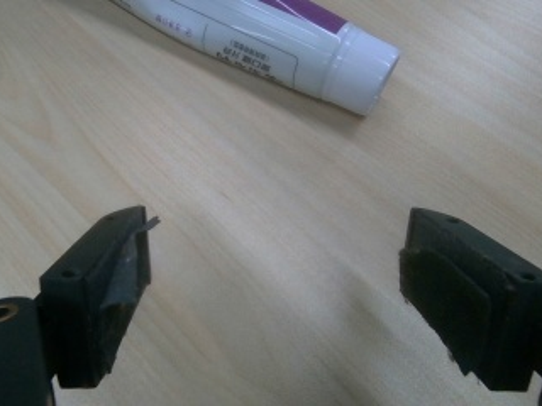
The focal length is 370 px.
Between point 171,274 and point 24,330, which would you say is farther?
point 171,274

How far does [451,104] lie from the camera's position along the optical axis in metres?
0.16

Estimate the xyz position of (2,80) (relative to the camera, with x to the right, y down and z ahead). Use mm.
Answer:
(-122, -56, 157)

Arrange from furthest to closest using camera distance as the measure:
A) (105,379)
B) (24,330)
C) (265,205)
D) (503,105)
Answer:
(503,105)
(265,205)
(105,379)
(24,330)

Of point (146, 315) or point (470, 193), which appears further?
point (470, 193)

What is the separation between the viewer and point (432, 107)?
162 millimetres

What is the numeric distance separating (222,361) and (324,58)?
0.11m

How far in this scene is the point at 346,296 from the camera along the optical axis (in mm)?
126

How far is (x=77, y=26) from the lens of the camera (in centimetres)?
17.3

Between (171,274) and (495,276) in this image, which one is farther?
(171,274)

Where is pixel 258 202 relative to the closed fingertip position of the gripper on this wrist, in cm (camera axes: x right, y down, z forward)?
(-0.5, -0.9, 2.6)

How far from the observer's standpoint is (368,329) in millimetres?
122

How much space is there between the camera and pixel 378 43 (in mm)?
141

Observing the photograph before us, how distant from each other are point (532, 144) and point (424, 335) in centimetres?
9.3

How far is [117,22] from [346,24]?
4.39 inches

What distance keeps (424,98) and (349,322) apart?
0.10 meters

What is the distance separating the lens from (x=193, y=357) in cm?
11.5

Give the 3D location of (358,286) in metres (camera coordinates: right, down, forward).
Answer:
(0.029, 0.029, 0.128)

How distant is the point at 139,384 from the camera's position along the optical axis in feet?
0.36

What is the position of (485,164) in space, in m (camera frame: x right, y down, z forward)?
(0.084, -0.015, 0.151)

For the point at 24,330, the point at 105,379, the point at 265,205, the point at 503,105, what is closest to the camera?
the point at 24,330

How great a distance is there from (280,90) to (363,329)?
0.10 metres

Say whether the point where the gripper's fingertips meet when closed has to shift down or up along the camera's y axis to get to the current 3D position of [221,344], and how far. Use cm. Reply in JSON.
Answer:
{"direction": "down", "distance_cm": 3.7}

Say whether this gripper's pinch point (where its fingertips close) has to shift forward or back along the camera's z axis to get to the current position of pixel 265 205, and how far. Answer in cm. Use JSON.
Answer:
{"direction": "forward", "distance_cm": 2.6}

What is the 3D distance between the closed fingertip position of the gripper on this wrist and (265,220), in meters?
0.02

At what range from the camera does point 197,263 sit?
127 mm
